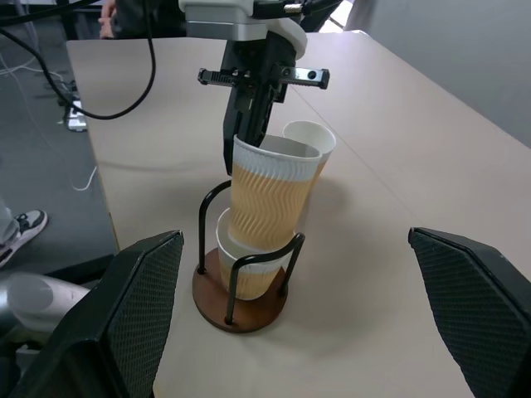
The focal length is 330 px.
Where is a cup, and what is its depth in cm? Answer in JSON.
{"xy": [274, 173], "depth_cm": 22.8}
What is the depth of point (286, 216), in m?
0.257
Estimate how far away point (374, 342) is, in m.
0.343
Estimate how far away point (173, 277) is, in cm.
9.6
